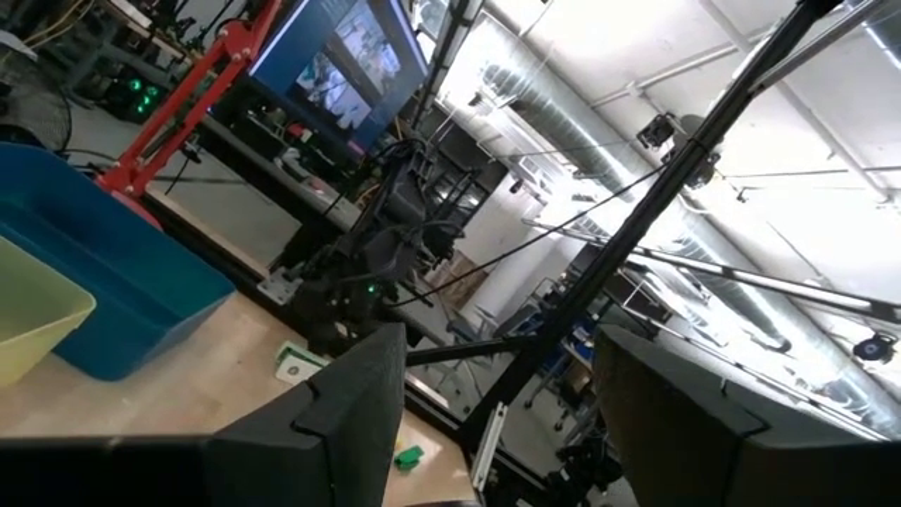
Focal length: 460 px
Robot self-check: advance 10 inches in gripper direction; still short of the yellow bin near (x=48, y=304)?
Answer:
no
State the lateral offset of the yellow bin near (x=48, y=304) with respect to the gripper tips.
Answer:
12.3 inches to the left
